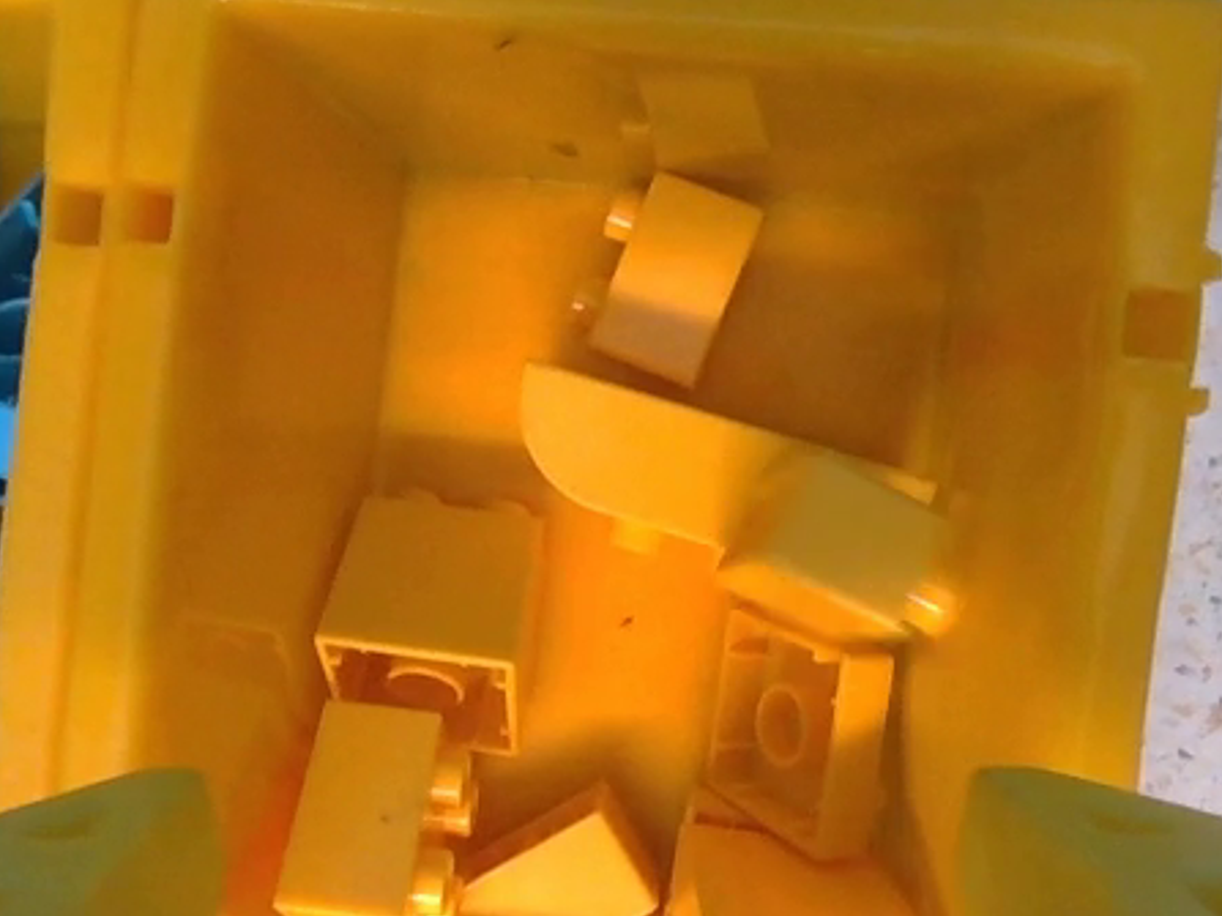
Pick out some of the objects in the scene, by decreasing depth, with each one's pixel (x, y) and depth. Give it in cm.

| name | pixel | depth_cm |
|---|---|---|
| yellow toy brick | [703, 805] | 18.0 |
| yellow toy brick | [687, 247] | 17.6 |
| yellow toy brick | [799, 720] | 17.2 |
| yellow toy brick | [430, 602] | 16.8 |
| yellow toy brick | [657, 466] | 16.2 |
| yellow toy brick | [826, 545] | 15.1 |

